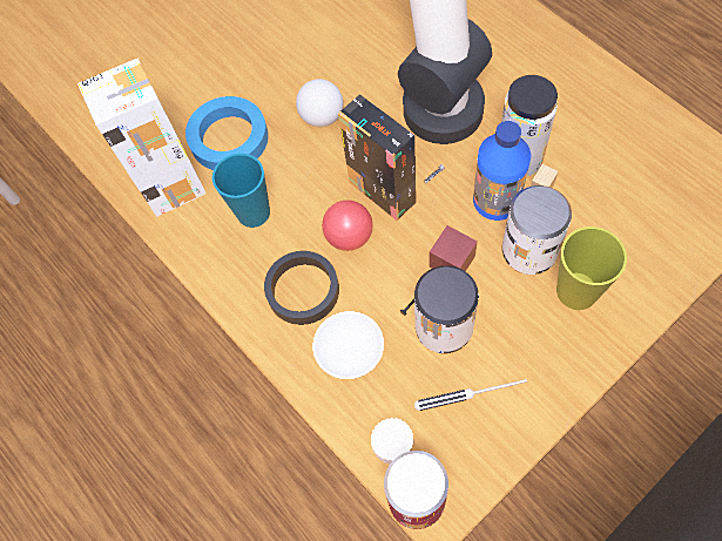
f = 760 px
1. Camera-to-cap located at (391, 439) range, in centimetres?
88.6
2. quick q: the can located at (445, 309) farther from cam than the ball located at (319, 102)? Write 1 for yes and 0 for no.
0
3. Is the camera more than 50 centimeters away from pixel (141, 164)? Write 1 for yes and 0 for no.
1
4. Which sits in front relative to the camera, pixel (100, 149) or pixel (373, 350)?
pixel (373, 350)
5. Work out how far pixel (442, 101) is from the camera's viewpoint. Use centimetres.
99.3
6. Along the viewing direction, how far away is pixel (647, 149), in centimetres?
105.2
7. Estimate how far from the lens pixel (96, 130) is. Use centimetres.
113.3
